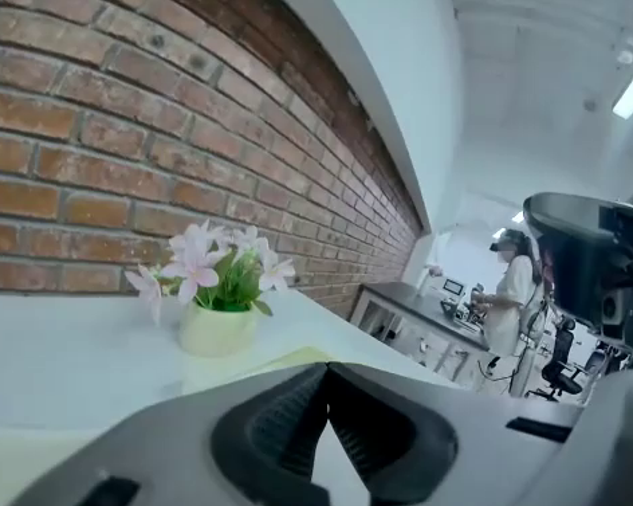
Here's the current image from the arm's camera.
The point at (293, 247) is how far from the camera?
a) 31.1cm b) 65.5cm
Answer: b
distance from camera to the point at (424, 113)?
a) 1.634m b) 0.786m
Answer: b
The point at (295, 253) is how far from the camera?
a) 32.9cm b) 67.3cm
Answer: b
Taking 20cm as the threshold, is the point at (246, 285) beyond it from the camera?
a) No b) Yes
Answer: b
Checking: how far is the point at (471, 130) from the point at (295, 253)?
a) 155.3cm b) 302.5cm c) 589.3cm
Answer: b
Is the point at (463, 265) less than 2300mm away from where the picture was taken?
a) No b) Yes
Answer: a
